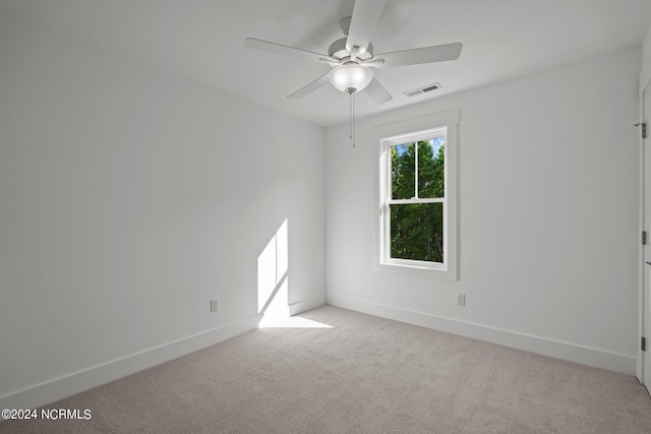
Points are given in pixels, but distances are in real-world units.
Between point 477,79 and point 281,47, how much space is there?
6.45 feet

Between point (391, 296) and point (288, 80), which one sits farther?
point (391, 296)

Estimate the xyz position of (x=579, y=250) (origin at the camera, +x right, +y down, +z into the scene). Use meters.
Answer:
(2.05, 0.27, 2.65)

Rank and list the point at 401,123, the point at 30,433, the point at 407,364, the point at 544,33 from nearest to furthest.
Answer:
the point at 30,433, the point at 544,33, the point at 407,364, the point at 401,123

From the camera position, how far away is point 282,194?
152 inches

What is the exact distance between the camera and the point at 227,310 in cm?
325

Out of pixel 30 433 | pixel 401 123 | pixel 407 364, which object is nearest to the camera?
pixel 30 433

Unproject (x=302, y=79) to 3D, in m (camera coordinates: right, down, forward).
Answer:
(-0.20, -1.22, 2.91)

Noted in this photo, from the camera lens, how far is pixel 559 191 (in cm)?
272

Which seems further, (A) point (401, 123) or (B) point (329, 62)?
(A) point (401, 123)

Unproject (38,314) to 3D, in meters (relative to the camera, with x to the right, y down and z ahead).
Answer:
(-1.86, 0.63, 2.13)

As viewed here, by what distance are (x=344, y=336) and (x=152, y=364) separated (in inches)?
66.9

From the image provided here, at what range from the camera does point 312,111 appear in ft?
12.4

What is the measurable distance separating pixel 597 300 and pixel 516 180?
3.72 feet

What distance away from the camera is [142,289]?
264 cm

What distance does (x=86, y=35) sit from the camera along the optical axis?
224 cm

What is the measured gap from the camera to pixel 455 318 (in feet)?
10.9

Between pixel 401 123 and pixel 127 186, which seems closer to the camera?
pixel 127 186

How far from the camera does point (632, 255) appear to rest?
244 centimetres

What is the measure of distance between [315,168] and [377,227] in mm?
1150

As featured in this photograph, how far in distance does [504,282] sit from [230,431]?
2557mm

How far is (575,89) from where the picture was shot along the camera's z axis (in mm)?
2641

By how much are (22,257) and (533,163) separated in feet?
12.7
